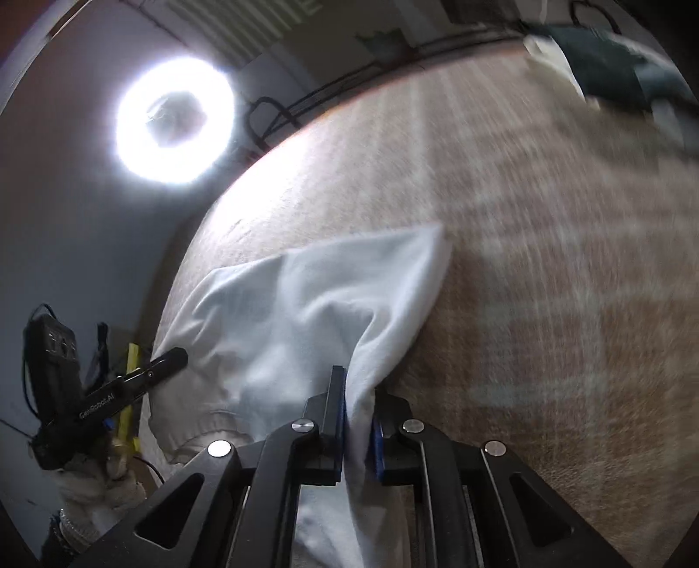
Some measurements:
Q: What's the distance to the white garment at (306, 315) from the camera position? Roughly is fine.
A: About 16 centimetres.
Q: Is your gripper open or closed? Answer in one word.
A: Closed
Q: Kindly provide the distance between the white garment at (306, 315) and the point at (500, 122). Roughly is fine.
A: About 22 centimetres.
Q: Can you tell me whether the point at (178, 219) or the point at (500, 122) is closer to the camera?
A: The point at (500, 122).
Q: the depth at the point at (387, 362)? Roughly is fine.
A: About 11 centimetres.
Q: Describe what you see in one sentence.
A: A black gripper is pinching a white piece of fabric that lies on a brownish plaid cloth surface, with a bright ring-shaped light glowing in the background and another gripper at the left.
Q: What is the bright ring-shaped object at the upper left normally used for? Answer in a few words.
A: Giving light
